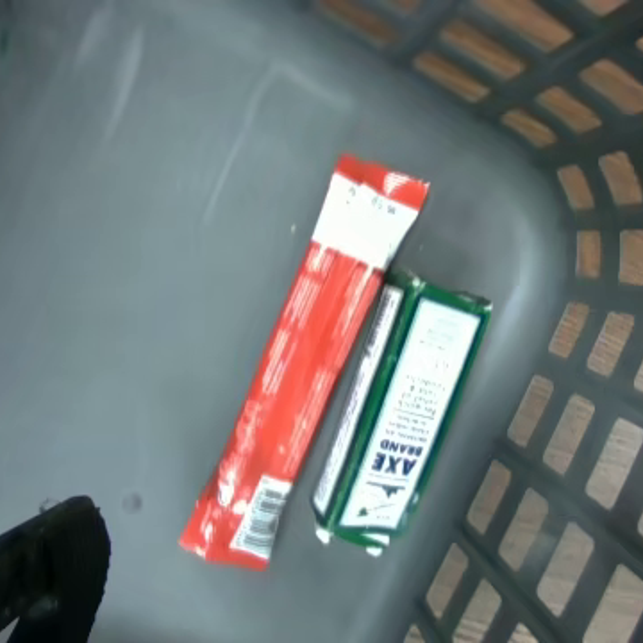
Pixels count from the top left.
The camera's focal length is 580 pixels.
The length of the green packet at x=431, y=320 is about 95 millimetres.
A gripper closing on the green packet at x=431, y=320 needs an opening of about 36 millimetres.
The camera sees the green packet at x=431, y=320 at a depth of 197 millimetres.
